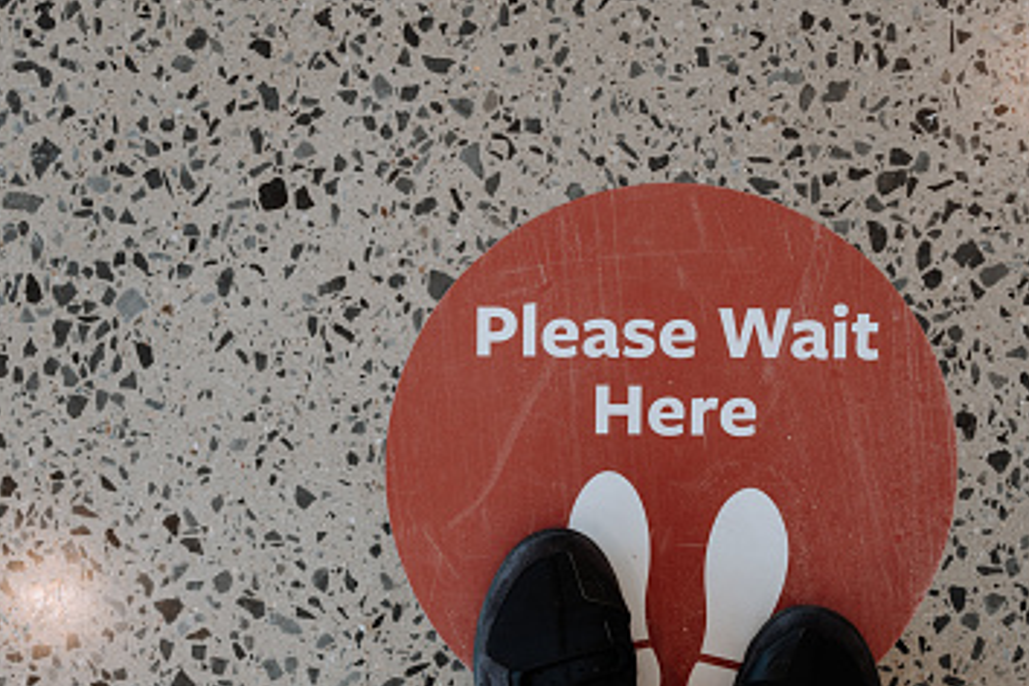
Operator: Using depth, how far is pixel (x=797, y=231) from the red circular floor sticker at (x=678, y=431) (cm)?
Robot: 15.2 cm
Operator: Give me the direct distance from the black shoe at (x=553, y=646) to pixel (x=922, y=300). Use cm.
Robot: 32.9 cm
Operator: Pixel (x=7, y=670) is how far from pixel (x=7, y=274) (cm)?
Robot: 26.4 cm
